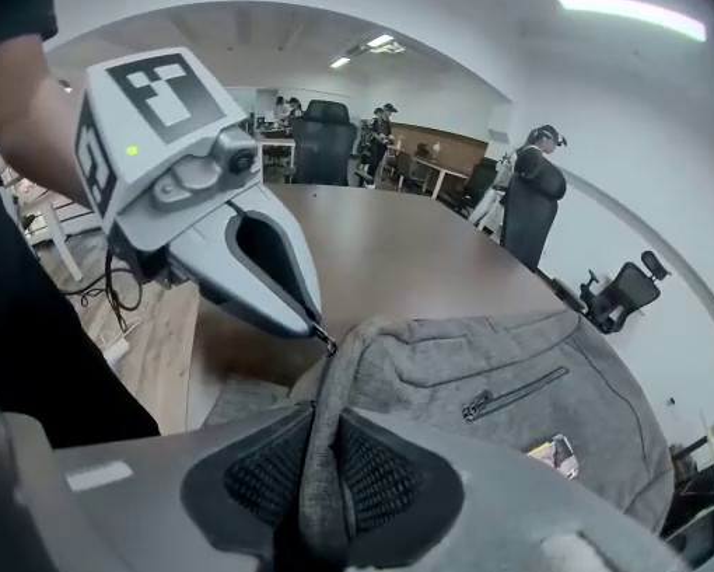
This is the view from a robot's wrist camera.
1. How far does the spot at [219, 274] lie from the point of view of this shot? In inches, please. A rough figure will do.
4 inches.
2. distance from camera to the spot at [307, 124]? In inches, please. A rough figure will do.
52 inches.
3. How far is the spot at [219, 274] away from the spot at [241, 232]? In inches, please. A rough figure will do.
2 inches.
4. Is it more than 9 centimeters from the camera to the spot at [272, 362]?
Yes.
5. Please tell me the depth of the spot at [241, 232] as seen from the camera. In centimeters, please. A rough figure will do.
14 centimeters.
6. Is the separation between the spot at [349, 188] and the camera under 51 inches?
Yes.
